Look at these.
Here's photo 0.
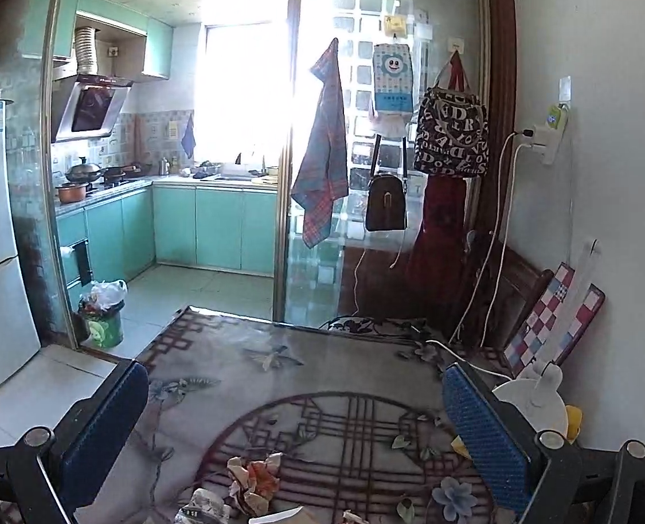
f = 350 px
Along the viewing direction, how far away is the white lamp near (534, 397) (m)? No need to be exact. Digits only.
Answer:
0.4
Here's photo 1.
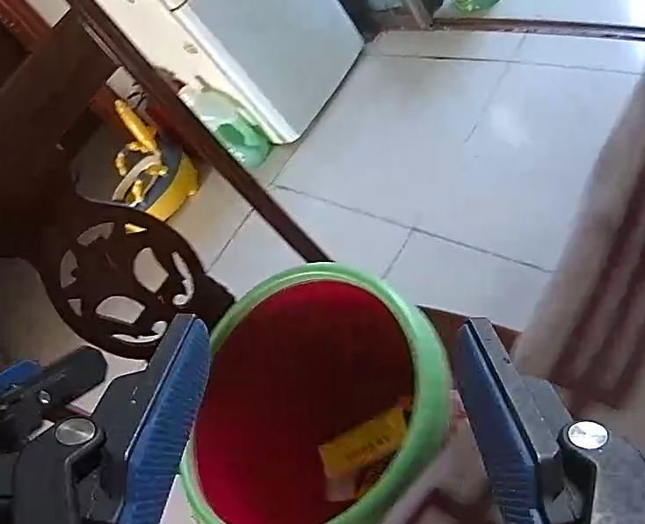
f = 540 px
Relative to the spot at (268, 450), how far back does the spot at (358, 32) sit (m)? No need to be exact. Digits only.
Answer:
1.3
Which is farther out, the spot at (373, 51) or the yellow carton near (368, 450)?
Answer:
spot at (373, 51)
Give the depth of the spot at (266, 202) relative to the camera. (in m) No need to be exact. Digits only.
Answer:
0.6
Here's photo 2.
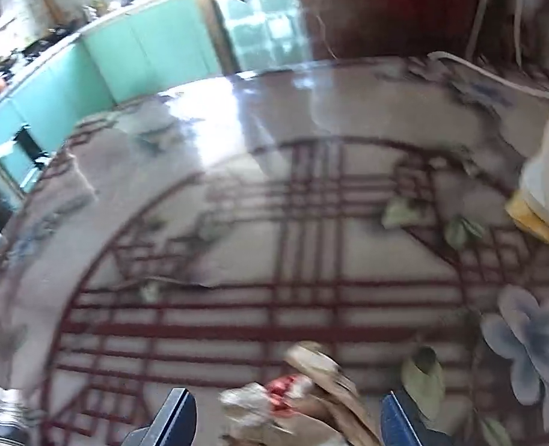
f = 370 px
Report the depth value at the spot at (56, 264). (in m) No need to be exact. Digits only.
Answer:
0.4
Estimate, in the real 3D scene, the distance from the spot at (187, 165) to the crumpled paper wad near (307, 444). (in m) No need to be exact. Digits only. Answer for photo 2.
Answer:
0.3
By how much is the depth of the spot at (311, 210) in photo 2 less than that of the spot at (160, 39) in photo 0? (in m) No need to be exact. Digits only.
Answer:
2.3
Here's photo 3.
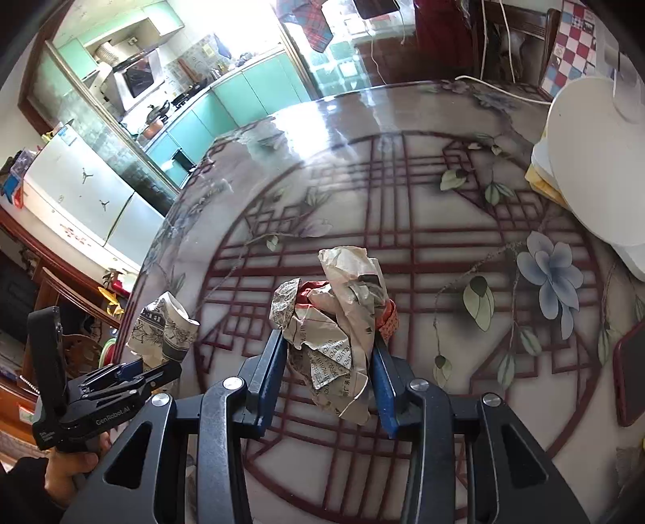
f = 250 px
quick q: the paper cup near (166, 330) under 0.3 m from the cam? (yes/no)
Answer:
Yes.
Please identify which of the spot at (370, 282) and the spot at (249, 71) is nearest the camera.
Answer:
spot at (370, 282)
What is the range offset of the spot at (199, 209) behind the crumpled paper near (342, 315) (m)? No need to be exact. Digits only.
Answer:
0.3
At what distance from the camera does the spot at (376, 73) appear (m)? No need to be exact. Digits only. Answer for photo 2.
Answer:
0.5
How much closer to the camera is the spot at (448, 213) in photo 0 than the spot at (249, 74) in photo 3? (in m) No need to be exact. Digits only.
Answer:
0.7
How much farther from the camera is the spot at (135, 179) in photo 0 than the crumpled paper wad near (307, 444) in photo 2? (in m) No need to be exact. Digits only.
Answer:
2.6
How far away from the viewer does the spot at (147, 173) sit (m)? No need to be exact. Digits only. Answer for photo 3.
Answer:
1.4
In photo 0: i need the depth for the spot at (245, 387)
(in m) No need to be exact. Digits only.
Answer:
0.6
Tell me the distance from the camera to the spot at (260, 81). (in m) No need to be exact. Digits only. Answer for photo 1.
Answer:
1.6
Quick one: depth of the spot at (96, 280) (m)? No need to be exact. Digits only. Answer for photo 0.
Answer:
2.2
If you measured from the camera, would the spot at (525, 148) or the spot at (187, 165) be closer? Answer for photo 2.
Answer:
spot at (525, 148)
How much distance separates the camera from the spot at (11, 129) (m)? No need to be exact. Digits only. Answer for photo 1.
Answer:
0.5
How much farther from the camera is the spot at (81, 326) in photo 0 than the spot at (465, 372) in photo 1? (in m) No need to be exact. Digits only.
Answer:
1.6
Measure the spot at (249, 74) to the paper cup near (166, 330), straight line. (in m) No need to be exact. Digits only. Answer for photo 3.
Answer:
2.7
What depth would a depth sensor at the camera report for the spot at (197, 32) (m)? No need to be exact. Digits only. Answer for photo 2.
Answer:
2.3
